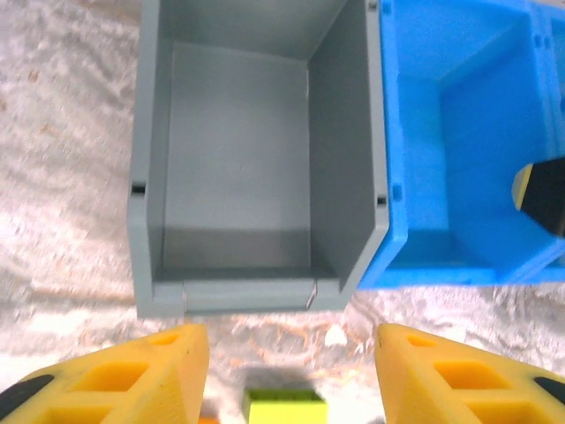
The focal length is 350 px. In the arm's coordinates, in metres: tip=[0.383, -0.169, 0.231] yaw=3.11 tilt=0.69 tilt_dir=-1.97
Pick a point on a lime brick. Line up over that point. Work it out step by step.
Lime brick: at (283, 408)
Spot straight below the gripper: (227, 305)
Offset right in the picture ≈ 0.049 m
Offset up in the picture ≈ -0.080 m
Picture right, in the arm's axes = (cos(yaw), sin(yaw)) = (cos(3.11), sin(3.11)) = (-1.000, 0.032)
Picture up, in the arm's axes = (-sin(yaw), cos(yaw)) = (-0.032, -1.000)
Move = offset right × picture right + offset up × picture up = 0.049 × (-1.000, 0.032) + (-0.080) × (-0.032, -1.000) = (-0.046, 0.082) m
Goal = tip + move = (0.383, -0.169) + (-0.046, 0.082) = (0.337, -0.087) m
Length of the move = √((-0.046)² + 0.082²) = 0.094 m
Lined up to begin with (within 0.02 m)? 0.094 ≥ 0.02, so no
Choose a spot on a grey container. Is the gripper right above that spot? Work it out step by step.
Grey container: at (256, 296)
Spot straight below the gripper: (227, 305)
Offset right in the picture ≈ 0.020 m
Offset up in the picture ≈ 0.007 m
Picture right, in the arm's axes = (cos(yaw), sin(yaw)) = (cos(3.11), sin(3.11)) = (-1.000, 0.032)
Picture up, in the arm's axes = (-sin(yaw), cos(yaw)) = (-0.032, -1.000)
Move = offset right × picture right + offset up × picture up = 0.020 × (-1.000, 0.032) + 0.007 × (-0.032, -1.000) = (-0.020, -0.006) m
Goal = tip + move = (0.383, -0.169) + (-0.020, -0.006) = (0.363, -0.175) m
Length of the move = √((-0.020)² + (-0.006)²) = 0.021 m
Lined up (within 0.02 m)? 0.021 ≥ 0.02, so no
